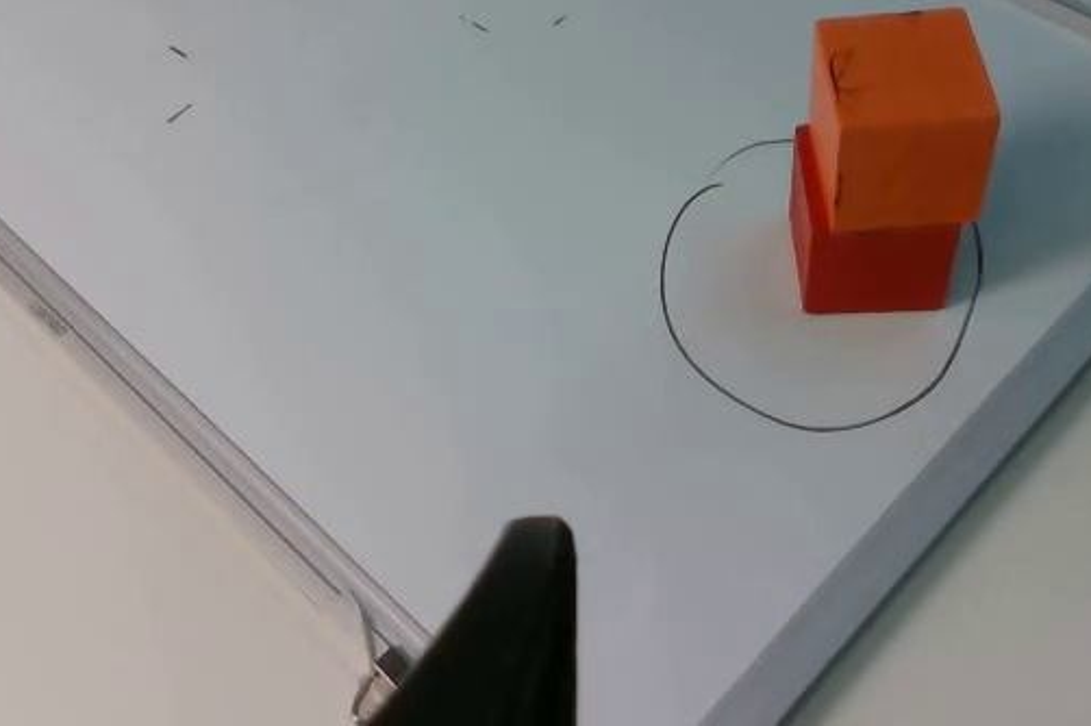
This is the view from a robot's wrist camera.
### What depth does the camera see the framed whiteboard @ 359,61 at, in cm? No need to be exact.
60 centimetres.

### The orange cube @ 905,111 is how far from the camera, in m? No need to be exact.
0.41 metres.

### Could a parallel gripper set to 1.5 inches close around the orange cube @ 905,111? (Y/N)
N.

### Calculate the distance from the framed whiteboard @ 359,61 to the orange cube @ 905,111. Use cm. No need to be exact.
28 centimetres.

